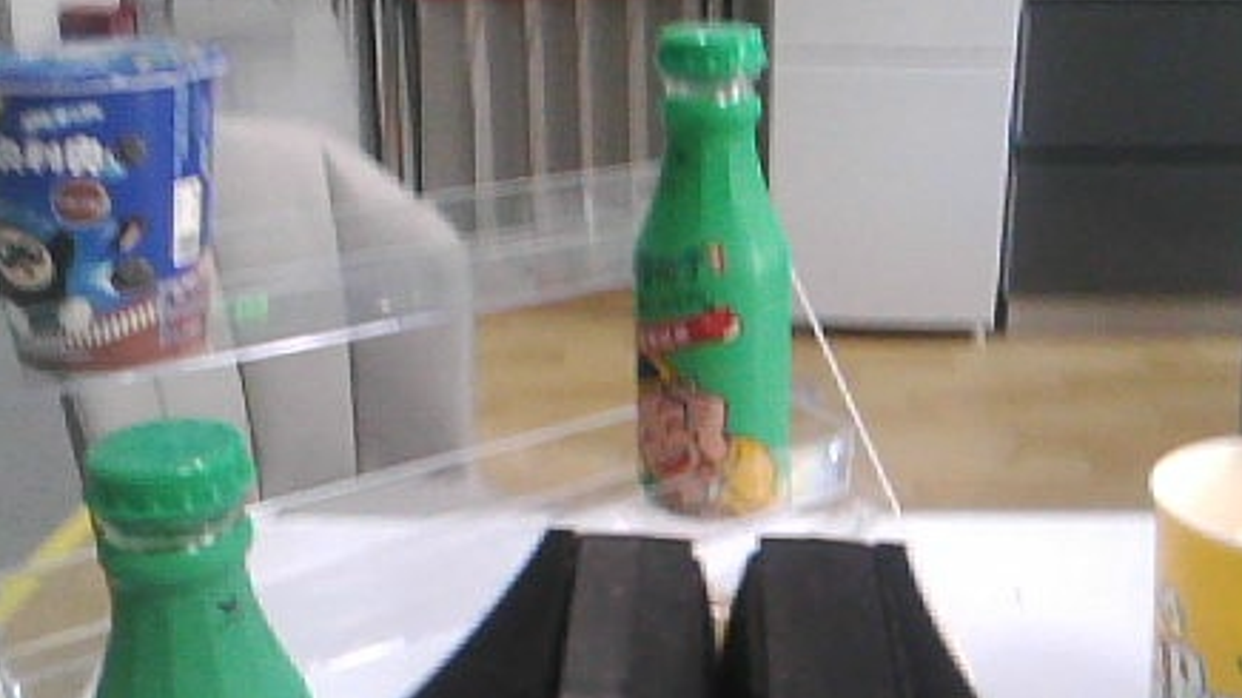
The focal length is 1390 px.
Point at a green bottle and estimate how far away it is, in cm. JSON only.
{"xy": [713, 260], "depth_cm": 54.4}
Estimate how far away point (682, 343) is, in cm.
55.7
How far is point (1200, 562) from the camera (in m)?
0.625
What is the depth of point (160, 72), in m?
0.474
